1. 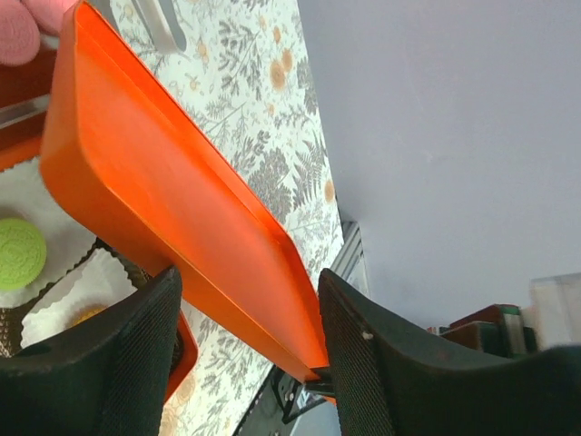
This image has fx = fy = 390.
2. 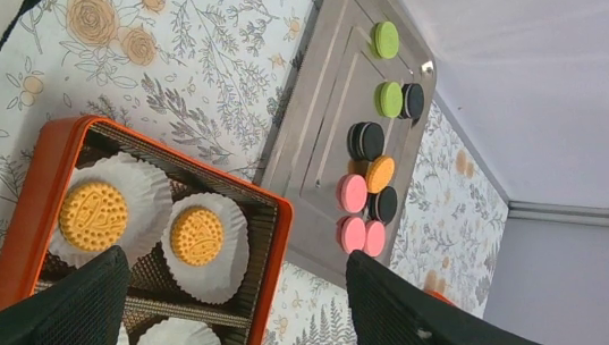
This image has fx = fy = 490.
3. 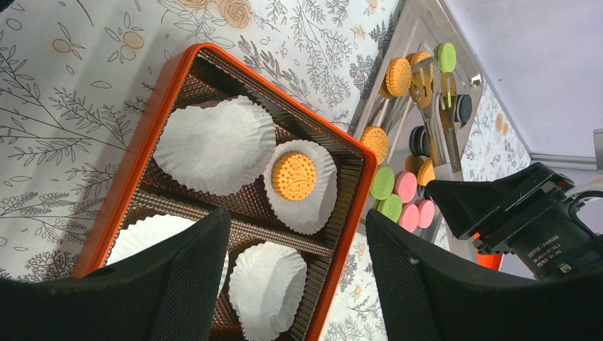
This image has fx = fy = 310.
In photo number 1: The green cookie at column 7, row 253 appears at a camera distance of 21.9 cm.
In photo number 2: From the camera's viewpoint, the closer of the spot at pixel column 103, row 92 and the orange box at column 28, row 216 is the orange box at column 28, row 216.
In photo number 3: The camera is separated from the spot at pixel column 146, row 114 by 20.9 cm.
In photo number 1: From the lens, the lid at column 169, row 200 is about 20.3 cm away.
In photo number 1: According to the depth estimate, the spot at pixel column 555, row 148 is 62.1 cm from the camera.
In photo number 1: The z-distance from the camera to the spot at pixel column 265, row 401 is 51.4 cm.
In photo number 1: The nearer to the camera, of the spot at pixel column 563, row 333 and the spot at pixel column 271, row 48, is the spot at pixel column 563, row 333.
